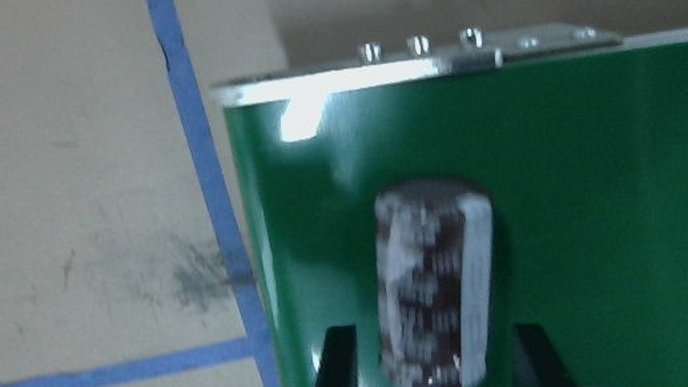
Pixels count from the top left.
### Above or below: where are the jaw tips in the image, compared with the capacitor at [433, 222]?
In the image, the jaw tips are below the capacitor at [433, 222].

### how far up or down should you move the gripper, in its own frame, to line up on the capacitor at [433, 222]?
The gripper should go 1.3 inches up.

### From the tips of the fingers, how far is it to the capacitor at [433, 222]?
Looks like 1.4 inches.

